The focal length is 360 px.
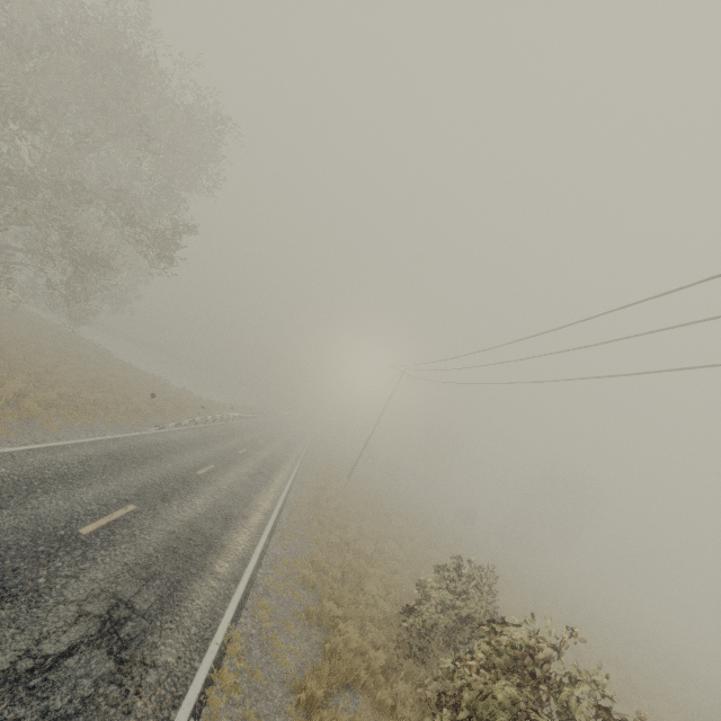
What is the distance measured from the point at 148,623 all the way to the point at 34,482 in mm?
5012

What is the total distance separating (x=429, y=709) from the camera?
26.7ft

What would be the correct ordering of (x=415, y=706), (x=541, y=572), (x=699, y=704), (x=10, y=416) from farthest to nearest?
(x=541, y=572)
(x=699, y=704)
(x=10, y=416)
(x=415, y=706)

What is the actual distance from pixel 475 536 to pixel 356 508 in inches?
1017

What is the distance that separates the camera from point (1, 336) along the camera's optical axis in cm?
2084

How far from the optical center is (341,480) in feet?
105

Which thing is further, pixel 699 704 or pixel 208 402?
pixel 208 402

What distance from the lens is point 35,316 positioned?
34.6m

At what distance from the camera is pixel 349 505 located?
2405 cm

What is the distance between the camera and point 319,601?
1068 cm

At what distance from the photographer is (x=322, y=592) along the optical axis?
416 inches

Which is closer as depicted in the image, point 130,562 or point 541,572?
point 130,562

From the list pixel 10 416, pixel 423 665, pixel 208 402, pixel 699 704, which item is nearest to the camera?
pixel 423 665

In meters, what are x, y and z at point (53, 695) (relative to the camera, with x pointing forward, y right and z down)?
(4.57, -3.90, 4.25)

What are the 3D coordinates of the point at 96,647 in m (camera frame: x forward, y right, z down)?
(5.48, -4.02, 4.36)

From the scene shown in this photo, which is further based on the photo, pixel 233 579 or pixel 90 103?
pixel 90 103

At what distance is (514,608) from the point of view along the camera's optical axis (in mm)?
20969

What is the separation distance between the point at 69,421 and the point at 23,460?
5.26 m

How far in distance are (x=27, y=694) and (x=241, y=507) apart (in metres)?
9.72

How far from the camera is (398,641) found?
32.6ft

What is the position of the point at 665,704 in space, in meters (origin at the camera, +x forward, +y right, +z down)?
(17.00, 14.37, 16.23)

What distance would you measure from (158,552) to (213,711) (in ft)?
12.6
